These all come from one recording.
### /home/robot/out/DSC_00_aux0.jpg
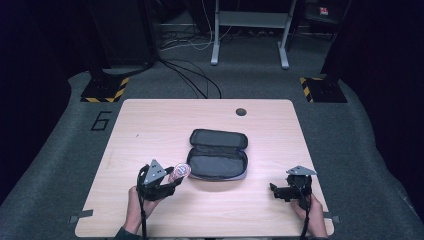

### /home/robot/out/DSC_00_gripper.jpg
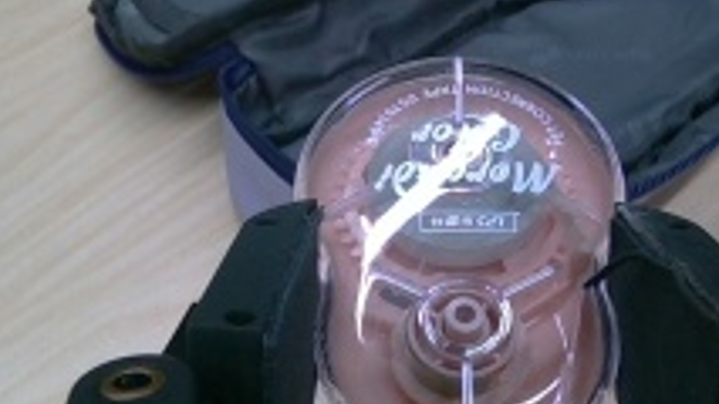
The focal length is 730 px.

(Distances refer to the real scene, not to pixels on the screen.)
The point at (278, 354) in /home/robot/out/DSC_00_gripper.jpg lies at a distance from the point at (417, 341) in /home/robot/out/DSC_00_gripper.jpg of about 0.024 m.
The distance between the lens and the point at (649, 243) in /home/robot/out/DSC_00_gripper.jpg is 0.089 m.
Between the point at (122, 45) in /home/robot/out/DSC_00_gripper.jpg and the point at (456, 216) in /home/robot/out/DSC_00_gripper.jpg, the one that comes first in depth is the point at (456, 216) in /home/robot/out/DSC_00_gripper.jpg.
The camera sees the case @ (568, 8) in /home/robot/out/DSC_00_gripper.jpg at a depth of 0.287 m.
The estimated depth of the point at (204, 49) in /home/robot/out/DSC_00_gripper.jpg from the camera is 0.255 m.
